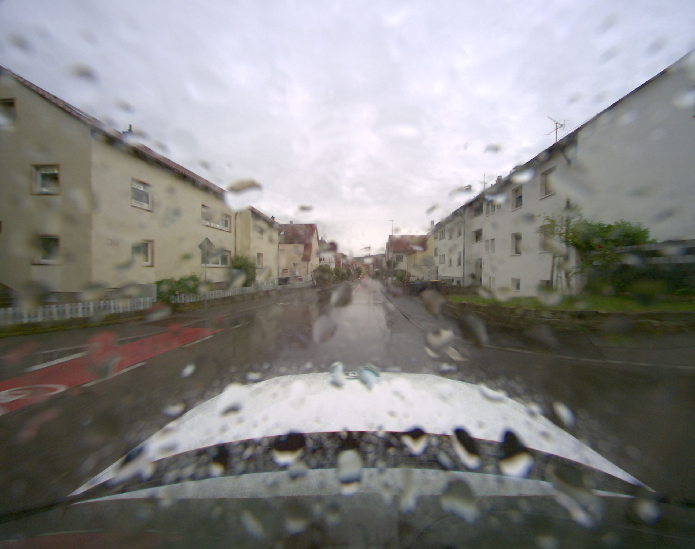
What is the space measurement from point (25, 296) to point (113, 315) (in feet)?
24.2

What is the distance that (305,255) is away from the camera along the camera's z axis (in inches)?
1680

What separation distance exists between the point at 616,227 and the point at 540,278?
3913mm

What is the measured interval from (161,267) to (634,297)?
1982 cm

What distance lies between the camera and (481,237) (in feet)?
69.1

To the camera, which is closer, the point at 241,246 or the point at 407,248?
the point at 241,246

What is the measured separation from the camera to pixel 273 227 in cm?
2760

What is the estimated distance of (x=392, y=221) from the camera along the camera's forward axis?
30565 millimetres

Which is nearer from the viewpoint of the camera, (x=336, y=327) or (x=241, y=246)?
(x=336, y=327)

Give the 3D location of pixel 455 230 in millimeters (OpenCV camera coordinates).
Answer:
(9768, -4007, 24607)

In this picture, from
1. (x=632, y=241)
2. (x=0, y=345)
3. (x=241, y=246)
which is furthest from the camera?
(x=241, y=246)

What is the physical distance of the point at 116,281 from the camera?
11496mm

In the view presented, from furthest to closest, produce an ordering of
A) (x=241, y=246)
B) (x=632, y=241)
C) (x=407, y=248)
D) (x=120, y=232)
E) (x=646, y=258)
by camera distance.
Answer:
(x=407, y=248), (x=241, y=246), (x=120, y=232), (x=632, y=241), (x=646, y=258)

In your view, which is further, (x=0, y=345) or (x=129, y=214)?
(x=129, y=214)

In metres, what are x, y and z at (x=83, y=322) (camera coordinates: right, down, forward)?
(-7.13, 1.30, 6.91)

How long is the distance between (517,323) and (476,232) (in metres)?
17.0

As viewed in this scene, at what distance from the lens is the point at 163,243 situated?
557 inches

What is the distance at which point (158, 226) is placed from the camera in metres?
13.8

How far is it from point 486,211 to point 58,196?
23.6 metres

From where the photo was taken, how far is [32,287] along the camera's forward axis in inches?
422

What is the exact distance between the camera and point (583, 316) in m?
5.77

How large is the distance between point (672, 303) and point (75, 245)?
19564 mm

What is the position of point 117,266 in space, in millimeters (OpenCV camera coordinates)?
(-10441, -296, 11542)
